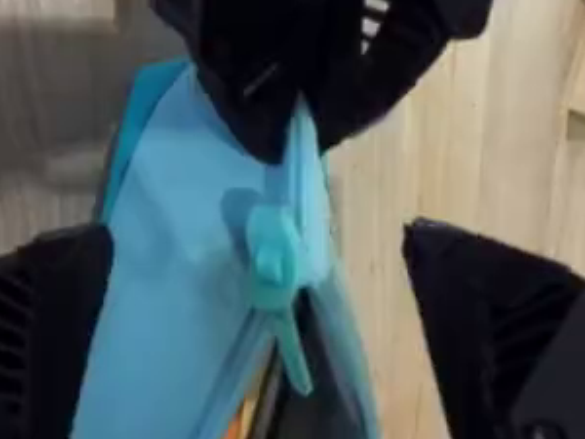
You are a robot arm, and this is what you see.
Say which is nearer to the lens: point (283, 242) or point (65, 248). point (65, 248)
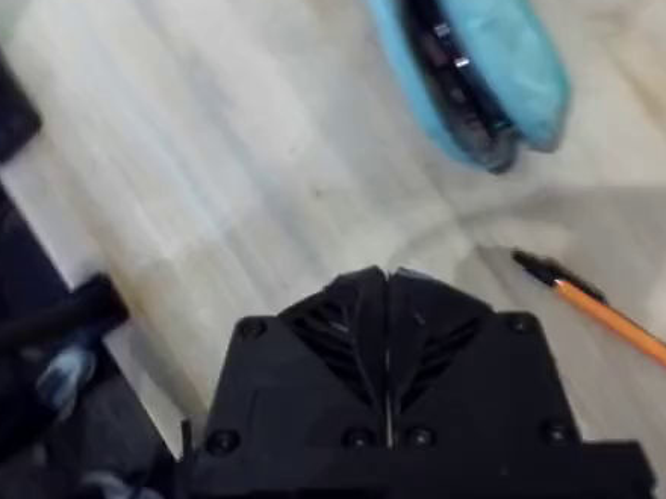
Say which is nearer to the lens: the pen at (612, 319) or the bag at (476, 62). the bag
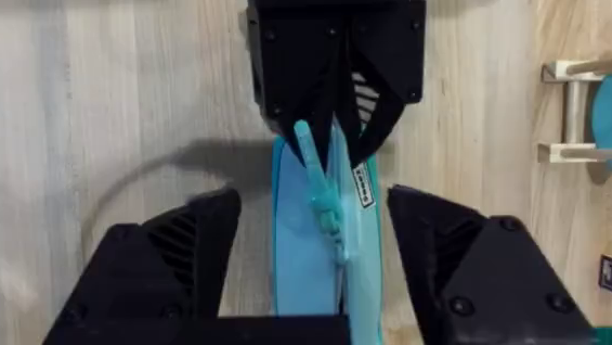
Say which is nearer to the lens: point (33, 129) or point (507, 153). point (33, 129)
